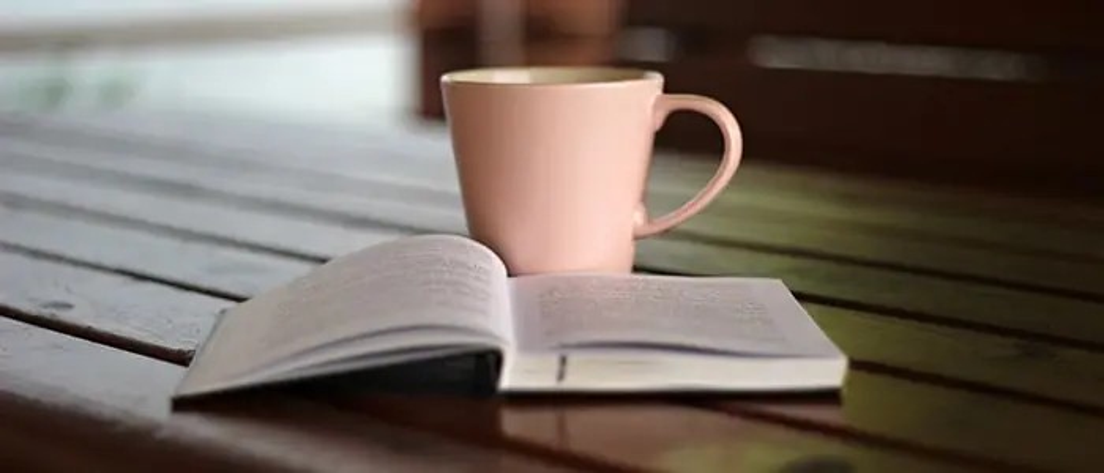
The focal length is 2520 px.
The open book is how far from the camera in inches? No need to be exact. Use a full sentence.
The distance from the camera to the open book is 37 inches.

What's farther from the viewpoint: point column 388, row 391 or the mug rim? Use a full sentence.
Comparing how far point column 388, row 391 and the mug rim are from the camera, the farther is the mug rim.

The pink mug @ column 568, row 163 and the mug handle @ column 716, row 178: distance in inches? No need to be exact. Reply in plain English.
Straight-line distance, the pink mug @ column 568, row 163 to the mug handle @ column 716, row 178: 3 inches.

